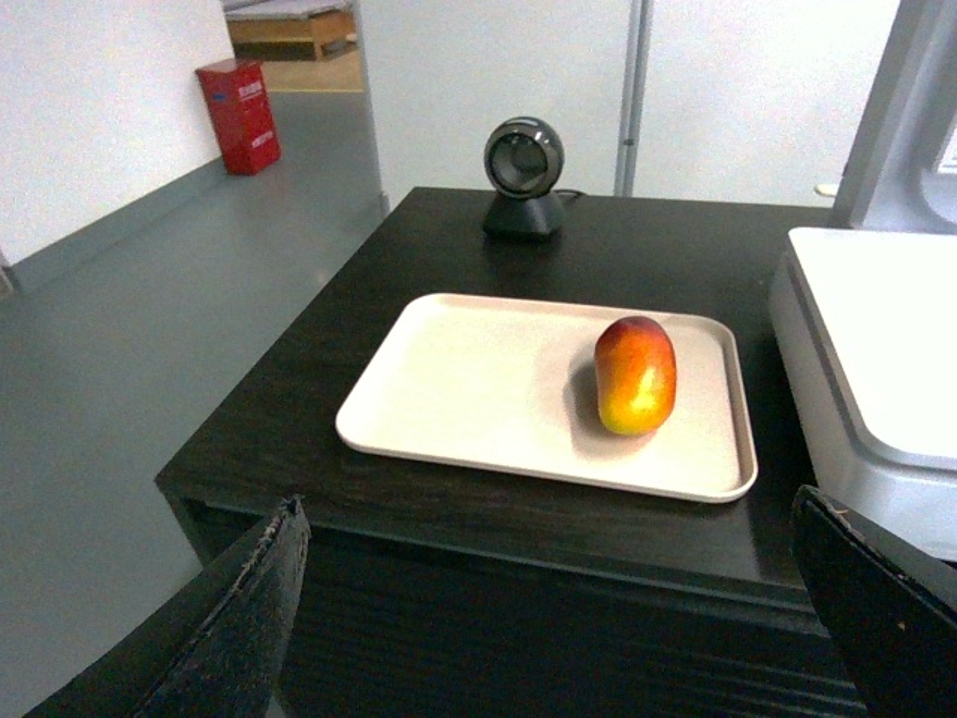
If I poke the dark red mango on its right side, will it slide toward the centre of the photo?

yes

Which way should the gripper drift, left or right, to bump into the dark red mango?

right

